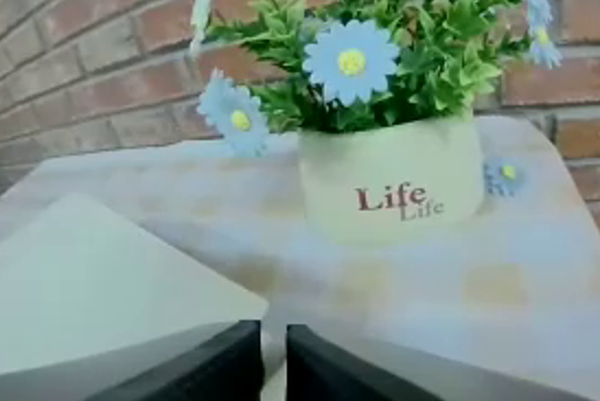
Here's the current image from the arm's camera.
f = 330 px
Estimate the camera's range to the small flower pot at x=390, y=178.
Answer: The camera is 6.9 inches from the small flower pot at x=390, y=178.
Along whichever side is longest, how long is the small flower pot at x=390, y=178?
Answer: About 4.4 inches, I think.
